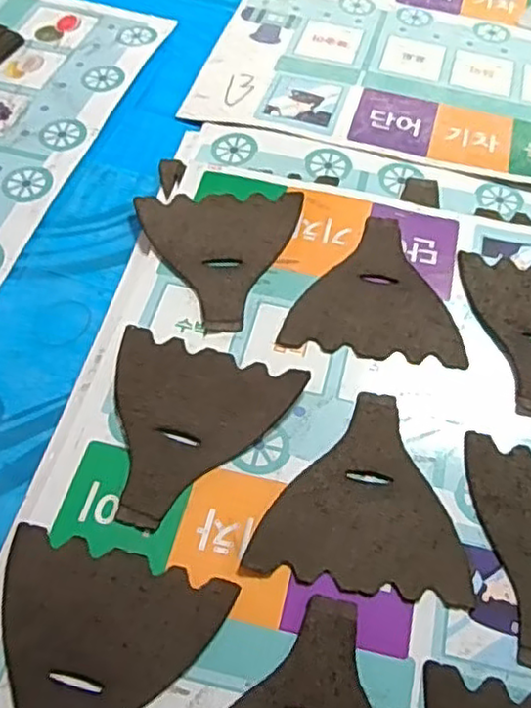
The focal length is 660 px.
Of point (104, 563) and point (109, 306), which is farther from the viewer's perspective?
point (109, 306)

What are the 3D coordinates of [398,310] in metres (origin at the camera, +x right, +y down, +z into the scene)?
(0.097, -0.031, 0.478)

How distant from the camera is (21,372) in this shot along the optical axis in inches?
17.86

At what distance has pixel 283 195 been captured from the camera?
0.542 m

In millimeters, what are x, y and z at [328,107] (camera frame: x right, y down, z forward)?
(58, -225, 610)

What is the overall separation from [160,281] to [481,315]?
0.784 ft

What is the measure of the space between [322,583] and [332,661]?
42 millimetres

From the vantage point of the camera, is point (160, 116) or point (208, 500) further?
point (160, 116)

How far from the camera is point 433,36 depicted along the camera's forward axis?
68.7 centimetres

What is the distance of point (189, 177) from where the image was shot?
55.6 cm

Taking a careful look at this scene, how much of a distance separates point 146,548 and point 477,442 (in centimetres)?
21.9

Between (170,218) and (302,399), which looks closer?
(302,399)

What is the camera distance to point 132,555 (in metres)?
0.377

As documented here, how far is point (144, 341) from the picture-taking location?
0.463m

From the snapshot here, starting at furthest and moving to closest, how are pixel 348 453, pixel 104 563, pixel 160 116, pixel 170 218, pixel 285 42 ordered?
1. pixel 285 42
2. pixel 160 116
3. pixel 170 218
4. pixel 348 453
5. pixel 104 563

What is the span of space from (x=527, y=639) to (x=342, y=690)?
0.110 metres

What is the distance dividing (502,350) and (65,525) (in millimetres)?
314

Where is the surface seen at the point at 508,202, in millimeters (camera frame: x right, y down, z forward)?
(203, -125, 545)

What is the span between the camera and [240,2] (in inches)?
28.17

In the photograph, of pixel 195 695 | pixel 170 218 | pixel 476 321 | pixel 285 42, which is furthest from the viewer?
pixel 285 42

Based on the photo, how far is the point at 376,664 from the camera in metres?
0.346

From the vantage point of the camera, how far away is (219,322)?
0.475 meters

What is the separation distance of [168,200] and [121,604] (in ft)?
1.057
